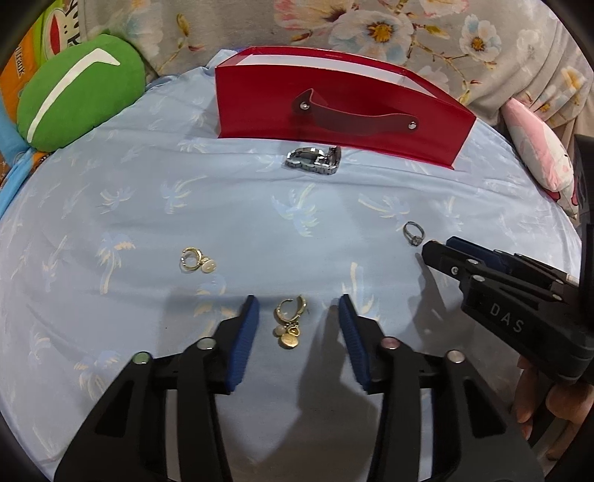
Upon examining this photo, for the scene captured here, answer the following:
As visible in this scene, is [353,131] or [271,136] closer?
[353,131]

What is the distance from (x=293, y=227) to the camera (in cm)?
16.5

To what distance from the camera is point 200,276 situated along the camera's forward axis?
0.134m

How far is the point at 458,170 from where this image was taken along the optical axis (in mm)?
265

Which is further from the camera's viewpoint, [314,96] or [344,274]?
[314,96]

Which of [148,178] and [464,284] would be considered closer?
[464,284]

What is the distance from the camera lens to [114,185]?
0.597 feet

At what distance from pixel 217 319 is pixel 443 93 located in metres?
0.422

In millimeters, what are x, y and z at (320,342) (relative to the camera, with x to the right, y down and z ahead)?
(13, 56, 117)

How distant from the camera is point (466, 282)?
0.323 feet

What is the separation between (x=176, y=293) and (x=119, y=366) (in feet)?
0.207

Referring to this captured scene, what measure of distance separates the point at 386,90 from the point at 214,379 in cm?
27.1

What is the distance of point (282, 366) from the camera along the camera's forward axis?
4.20 inches

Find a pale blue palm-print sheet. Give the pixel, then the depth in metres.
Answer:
(123,193), 0.176 metres

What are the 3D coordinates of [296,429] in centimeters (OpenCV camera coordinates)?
(0.0, 9.5, 8.6)

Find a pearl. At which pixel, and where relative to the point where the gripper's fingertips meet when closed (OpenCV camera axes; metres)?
(197,260), offset (-0.066, -0.022, 0.010)

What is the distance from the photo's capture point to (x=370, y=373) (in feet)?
0.213

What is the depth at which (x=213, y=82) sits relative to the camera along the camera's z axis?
358mm

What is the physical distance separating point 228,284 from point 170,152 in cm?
18.6
